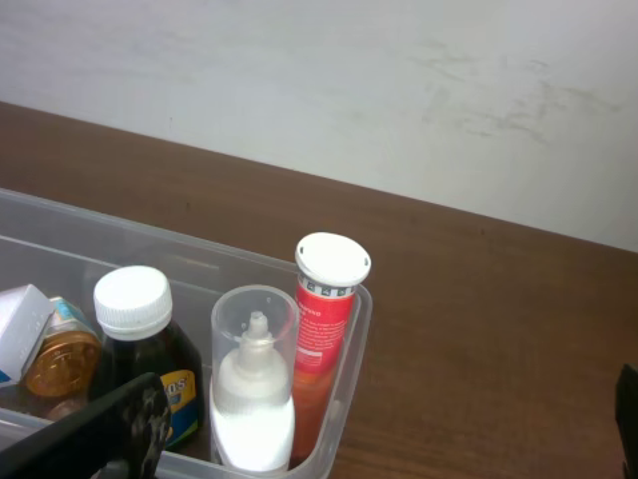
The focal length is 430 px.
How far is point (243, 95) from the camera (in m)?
0.592
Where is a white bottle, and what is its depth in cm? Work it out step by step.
Location: (252, 418)
Edges: (212, 392), (290, 392)
Span in pixels = 290 - 212 = 78 px
Physical span: about 3.0 cm
Depth = focal length * physical span / span in pixels = 430 * 3.0 / 78 = 16.5 cm
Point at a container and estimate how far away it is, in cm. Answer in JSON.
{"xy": [39, 242], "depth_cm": 27.0}
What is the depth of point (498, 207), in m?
0.627
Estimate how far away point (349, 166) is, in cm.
62.4
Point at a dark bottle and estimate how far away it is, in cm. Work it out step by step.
Location: (148, 346)
Edges: (100, 357), (200, 357)
Span in pixels = 200 - 100 = 100 px
Physical span: about 4.8 cm
Depth = focal length * physical span / span in pixels = 430 * 4.8 / 100 = 20.6 cm
